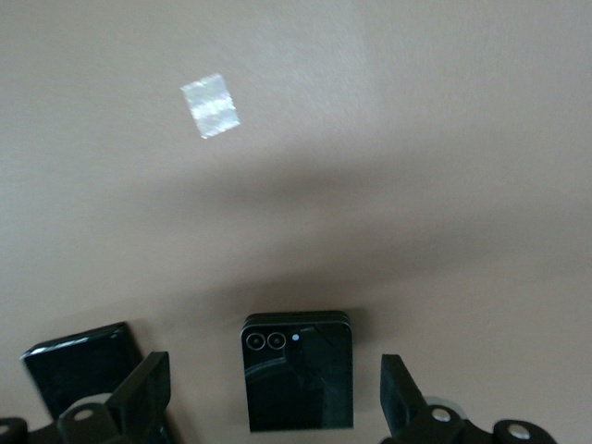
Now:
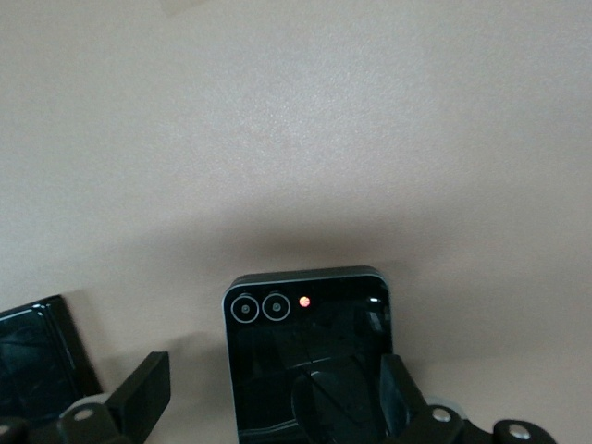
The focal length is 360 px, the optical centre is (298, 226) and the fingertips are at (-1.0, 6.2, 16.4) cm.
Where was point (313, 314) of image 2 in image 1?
[301, 346]
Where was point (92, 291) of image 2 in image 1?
[146, 320]
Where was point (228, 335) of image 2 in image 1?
[244, 357]
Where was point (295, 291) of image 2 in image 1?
[289, 331]
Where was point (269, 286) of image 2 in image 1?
[271, 327]
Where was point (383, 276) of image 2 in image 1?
[350, 321]
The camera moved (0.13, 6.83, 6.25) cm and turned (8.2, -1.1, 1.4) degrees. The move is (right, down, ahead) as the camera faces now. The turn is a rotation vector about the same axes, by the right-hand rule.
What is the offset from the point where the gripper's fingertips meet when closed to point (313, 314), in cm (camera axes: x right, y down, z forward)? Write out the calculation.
Same point in image 1: (301, 346)
Lens distortion: small
Without the rotation = (301, 346) rotated by (-8.2, 1.1, -1.4) degrees = (312, 406)
Shift in y = 406 - 314 = 92 px
Pixels from centre = 406 - 226 = 180 px
Depth = (focal length * move down - pixels from centre * move ahead) / shift = (360 * 6.83 - 180 * 6.25) / 92 = (2458.8 - 1125) / 92 = 1333.8 / 92 = 14.5 cm
Right of the camera = (x - centre x) * depth / focal length = (313 - 298) * 14.5 / 360 = 0.6 cm
Down from the camera = (y - centre y) * depth / focal length = (314 - 226) * 14.5 / 360 = 3.5 cm
Offset = (right, down, depth) - fingertips = (0.6, 3.5, 14.5) - (-1.0, 6.2, 16.4) = (1.6, -2.7, -1.9) cm
If I closed now, would that point be between the fingertips? no
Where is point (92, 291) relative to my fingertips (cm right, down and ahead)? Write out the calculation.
Same point in image 1: (146, 320)
Lens distortion: small
Without the rotation = (146, 320) rotated by (-8.2, 1.1, -1.4) degrees = (150, 380)
Shift in y = 380 - 291 = 89 px
Pixels from centre = 380 - 226 = 154 px
Depth = (focal length * move down - pixels from centre * move ahead) / shift = (360 * 6.83 - 154 * 6.25) / 89 = (2458.8 - 962.5) / 89 = 1496.3 / 89 = 16.8 cm
Right of the camera = (x - centre x) * depth / focal length = (92 - 298) * 16.8 / 360 = -9.6 cm
Down from the camera = (y - centre y) * depth / focal length = (291 - 226) * 16.8 / 360 = 3.0 cm
Offset = (right, down, depth) - fingertips = (-9.6, 3.0, 16.8) - (-1.0, 6.2, 16.4) = (-8.6, -3.2, 0.4) cm
If I closed now, would that point be between the fingertips? no
